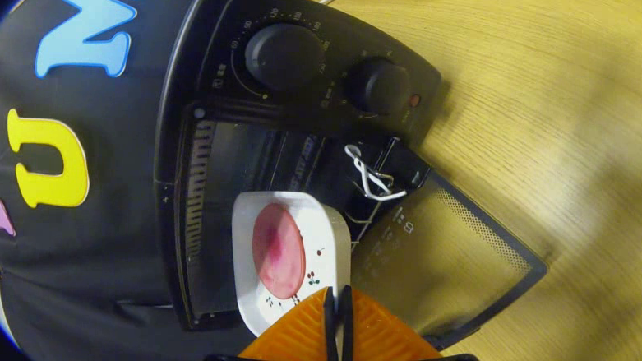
Is it the case that pixel <473, 261> is closer to the camera than pixel <408, 34>? Answer in JSON.
Answer: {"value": true}
quick check: pixel <453, 8> or pixel <421, 26> closer to cam? Answer in JSON.
Answer: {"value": "pixel <453, 8>"}
Quick one: pixel <533, 250> or pixel <381, 168>, which is farther out from the camera? Answer in JSON.
Answer: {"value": "pixel <381, 168>"}
